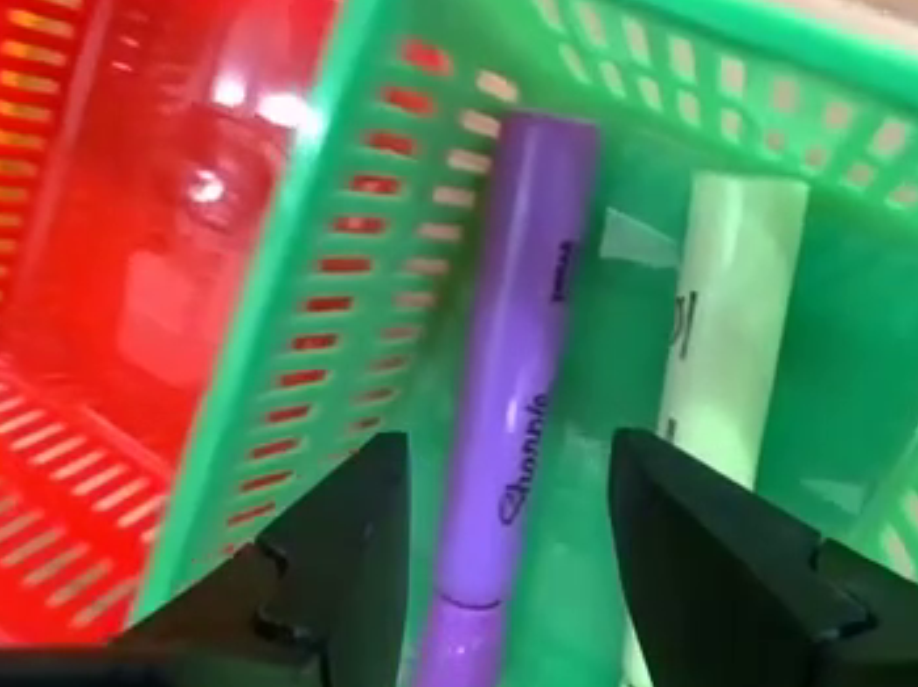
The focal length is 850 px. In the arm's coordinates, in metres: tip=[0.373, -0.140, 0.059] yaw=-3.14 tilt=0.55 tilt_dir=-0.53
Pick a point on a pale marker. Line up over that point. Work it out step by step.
Pale marker: pixel (717, 407)
Going straight down, the gripper lands at: (634, 392)
Offset right in the image ~ 0.018 m
Offset up in the image ~ 0.001 m
Image right, in the arm's axes = (cos(yaw), sin(yaw)) = (cos(-3.14), sin(-3.14)) = (-1.000, -0.002)
Image up, in the arm's axes = (-sin(yaw), cos(yaw)) = (0.002, -1.000)
Move = offset right * image right + offset up * image up = 0.018 * (-1.000, -0.002) + 0.001 * (0.002, -1.000) = (-0.018, -0.001) m
New position = tip + move = (0.373, -0.140) + (-0.018, -0.001) = (0.355, -0.141) m
Distance to move = sqrt((-0.018)**2 + (-0.001)**2) = 0.018 m
Lined up to begin with (within 0.02 m)? 0.018 < 0.02, so yes
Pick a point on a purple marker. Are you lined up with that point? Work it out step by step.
Purple marker: pixel (507, 407)
Going straight down, the gripper lands at: (634, 392)
Offset right in the image ~ -0.019 m
Offset up in the image ~ -0.002 m
Image right, in the arm's axes = (cos(yaw), sin(yaw)) = (cos(-3.14), sin(-3.14)) = (-1.000, -0.002)
Image up, in the arm's axes = (-sin(yaw), cos(yaw)) = (0.002, -1.000)
Move = offset right * image right + offset up * image up = -0.019 * (-1.000, -0.002) + (-0.002) * (0.002, -1.000) = (0.019, 0.002) m
New position = tip + move = (0.373, -0.140) + (0.019, 0.002) = (0.392, -0.138) m
Distance to move = sqrt(0.019**2 + 0.002**2) = 0.019 m
Lined up (within 0.02 m)? 0.019 < 0.02, so yes
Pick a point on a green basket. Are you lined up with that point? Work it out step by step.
Green basket: pixel (738, 239)
Going straight down, the gripper lands at: (634, 392)
Offset right in the image ~ 0.020 m
Offset up in the image ~ 0.029 m
Image right, in the arm's axes = (cos(yaw), sin(yaw)) = (cos(-3.14), sin(-3.14)) = (-1.000, -0.002)
Image up, in the arm's axes = (-sin(yaw), cos(yaw)) = (0.002, -1.000)
Move = offset right * image right + offset up * image up = 0.020 * (-1.000, -0.002) + 0.029 * (0.002, -1.000) = (-0.020, -0.029) m
New position = tip + move = (0.373, -0.140) + (-0.020, -0.029) = (0.353, -0.169) m
Distance to move = sqrt((-0.020)**2 + (-0.029)**2) = 0.035 m
Lined up (within 0.02 m)? 0.035 >= 0.02, so no
